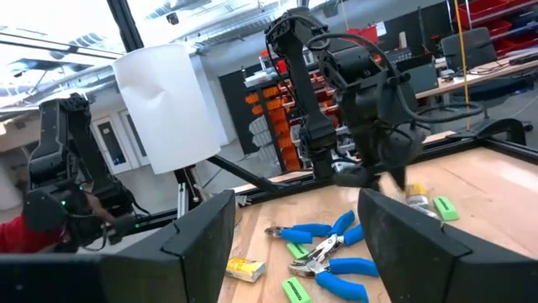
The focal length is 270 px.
1. Moving forward 9 centimetres along where it's aimed, does the hand stay short of the eraser at (296, 290)?
yes
2. Determine the vertical component, in the gripper camera image, of the eraser at (296, 290)'s offset from the gripper's pointing line.
down: 23.4 centimetres
